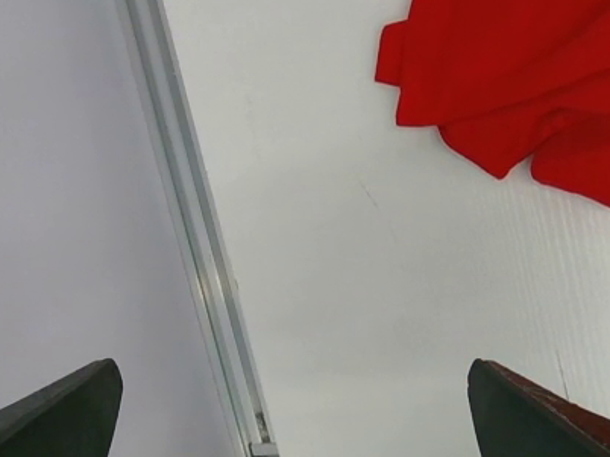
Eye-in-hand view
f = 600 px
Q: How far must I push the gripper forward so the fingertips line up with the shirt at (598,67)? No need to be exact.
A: ~18 centimeters
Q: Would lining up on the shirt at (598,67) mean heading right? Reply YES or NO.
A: YES
